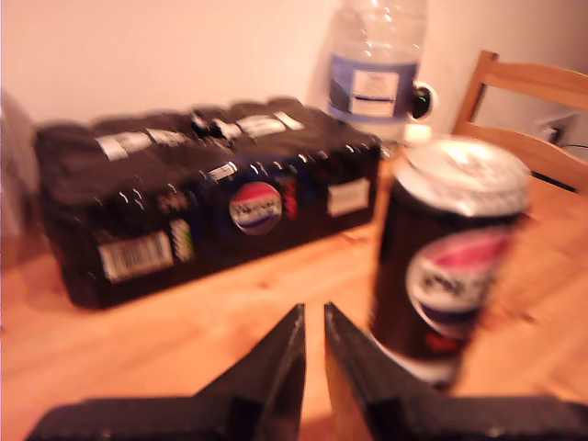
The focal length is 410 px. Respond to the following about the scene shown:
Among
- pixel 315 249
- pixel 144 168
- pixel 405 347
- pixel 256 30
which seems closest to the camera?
pixel 405 347

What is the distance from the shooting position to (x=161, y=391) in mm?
344

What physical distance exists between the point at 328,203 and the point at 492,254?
33.8cm

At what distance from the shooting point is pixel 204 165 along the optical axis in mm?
439

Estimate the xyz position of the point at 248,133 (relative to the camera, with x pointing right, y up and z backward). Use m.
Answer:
(-0.068, 0.120, -0.544)

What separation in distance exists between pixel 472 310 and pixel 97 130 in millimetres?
487

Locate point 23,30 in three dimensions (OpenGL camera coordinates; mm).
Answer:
(-340, 239, -508)

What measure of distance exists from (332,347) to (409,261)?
0.10 metres

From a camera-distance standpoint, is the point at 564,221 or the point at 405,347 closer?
the point at 405,347

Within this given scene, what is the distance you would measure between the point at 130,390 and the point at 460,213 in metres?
0.30

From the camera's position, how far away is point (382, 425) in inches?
2.62

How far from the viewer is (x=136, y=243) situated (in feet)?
1.32

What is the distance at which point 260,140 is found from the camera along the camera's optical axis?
20.49 inches

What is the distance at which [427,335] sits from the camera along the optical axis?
0.22 m

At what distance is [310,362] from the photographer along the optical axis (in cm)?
37.4

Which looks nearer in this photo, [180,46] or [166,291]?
[166,291]

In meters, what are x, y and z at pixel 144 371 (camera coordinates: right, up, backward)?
(-0.134, -0.126, -0.360)

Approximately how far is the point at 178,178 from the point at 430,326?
11.49 inches

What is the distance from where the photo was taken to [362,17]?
26.19 inches

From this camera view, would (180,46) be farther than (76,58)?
Yes

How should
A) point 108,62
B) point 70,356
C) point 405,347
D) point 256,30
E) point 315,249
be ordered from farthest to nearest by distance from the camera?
point 256,30 > point 108,62 > point 315,249 > point 70,356 > point 405,347

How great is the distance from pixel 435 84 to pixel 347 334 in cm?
99.2

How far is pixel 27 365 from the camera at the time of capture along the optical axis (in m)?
0.36
